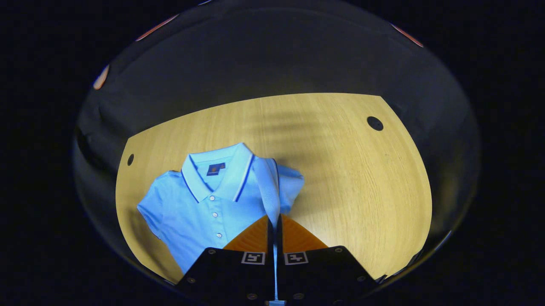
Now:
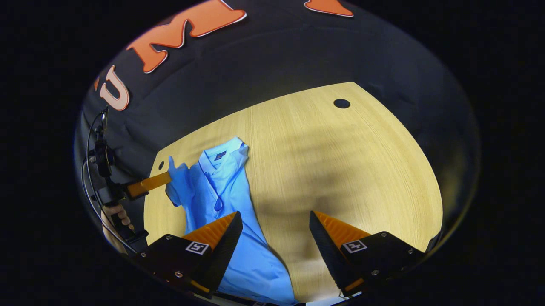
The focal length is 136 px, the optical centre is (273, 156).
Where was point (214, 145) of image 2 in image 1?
[204, 148]
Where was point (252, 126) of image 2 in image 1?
[265, 129]
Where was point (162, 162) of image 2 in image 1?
[132, 155]
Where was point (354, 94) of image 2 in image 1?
[384, 113]
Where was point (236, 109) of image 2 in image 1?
[240, 98]
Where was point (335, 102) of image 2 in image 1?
[368, 119]
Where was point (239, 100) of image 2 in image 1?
[249, 86]
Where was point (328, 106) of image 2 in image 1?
[362, 124]
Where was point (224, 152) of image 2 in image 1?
[221, 164]
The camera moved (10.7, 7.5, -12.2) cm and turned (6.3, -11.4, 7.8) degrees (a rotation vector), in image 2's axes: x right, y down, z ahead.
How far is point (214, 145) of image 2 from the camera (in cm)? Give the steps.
Same point in image 1: (204, 148)
Lens distortion: too large to triangulate
Estimated depth ≈ 45.5 cm
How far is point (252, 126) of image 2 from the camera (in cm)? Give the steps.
Same point in image 1: (265, 129)
Lens distortion: small
Corrected for the turn = (265, 129) rotated by (-6.3, 11.4, -7.8) degrees = (289, 144)
Parallax in x = 289 - 252 = 37 px
Pixels from centre = 289 - 273 = 16 px
Depth = (focal length * move right - pixels from centre * move ahead) / parallax = (136 * 10.7 - 16 * (-12.2)) / 37 = (1455.2 - (-195.2)) / 37 = 1650.4 / 37 = 44.6 cm
